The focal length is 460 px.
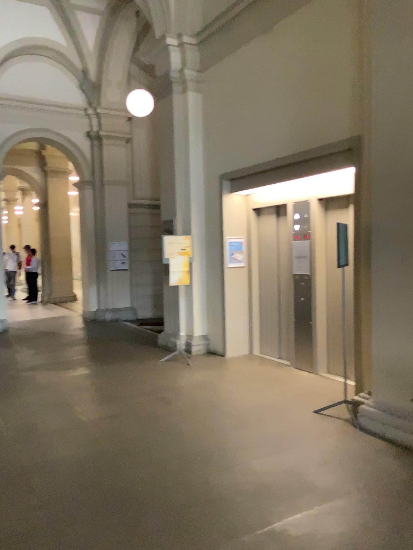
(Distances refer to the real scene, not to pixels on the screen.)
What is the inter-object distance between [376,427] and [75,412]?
276 centimetres

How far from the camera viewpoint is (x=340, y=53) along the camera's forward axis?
15.4ft

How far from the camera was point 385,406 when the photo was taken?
3793mm

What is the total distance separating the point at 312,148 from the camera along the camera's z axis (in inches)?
193

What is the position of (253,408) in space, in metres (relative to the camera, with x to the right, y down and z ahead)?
(0.47, 1.37, 4.48)

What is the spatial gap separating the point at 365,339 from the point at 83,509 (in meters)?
2.68

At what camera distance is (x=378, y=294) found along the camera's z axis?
3857 millimetres

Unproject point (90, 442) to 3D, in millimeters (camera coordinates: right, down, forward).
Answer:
(-952, 1435, 3764)

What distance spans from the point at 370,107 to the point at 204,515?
3.40 meters

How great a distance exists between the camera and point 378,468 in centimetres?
324

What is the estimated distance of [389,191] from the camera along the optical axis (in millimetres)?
3688

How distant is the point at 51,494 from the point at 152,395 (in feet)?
6.38

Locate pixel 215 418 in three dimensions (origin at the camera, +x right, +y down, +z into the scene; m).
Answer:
(0.09, 1.39, 4.22)

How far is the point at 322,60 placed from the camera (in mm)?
4879

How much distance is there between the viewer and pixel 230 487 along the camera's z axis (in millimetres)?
3025

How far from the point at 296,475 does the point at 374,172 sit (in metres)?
2.50

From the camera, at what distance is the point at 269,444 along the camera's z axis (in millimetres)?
3658
